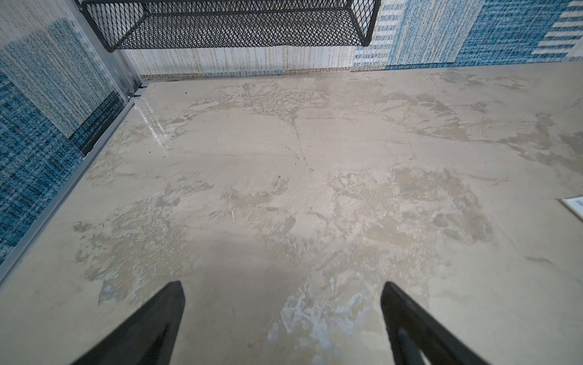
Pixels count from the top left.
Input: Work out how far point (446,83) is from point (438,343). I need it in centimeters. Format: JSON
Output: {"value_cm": 40.1}
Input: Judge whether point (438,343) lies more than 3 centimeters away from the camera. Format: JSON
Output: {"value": true}
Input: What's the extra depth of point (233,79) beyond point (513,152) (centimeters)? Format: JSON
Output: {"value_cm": 13.3}
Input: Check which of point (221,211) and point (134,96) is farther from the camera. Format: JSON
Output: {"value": "point (134,96)"}
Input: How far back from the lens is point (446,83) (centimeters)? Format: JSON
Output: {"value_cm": 33.2}
